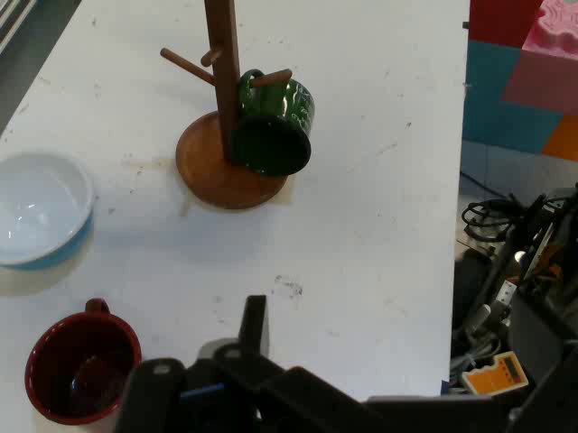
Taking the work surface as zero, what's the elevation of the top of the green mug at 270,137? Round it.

14cm

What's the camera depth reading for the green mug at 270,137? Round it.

61cm

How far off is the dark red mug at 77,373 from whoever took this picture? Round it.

56cm

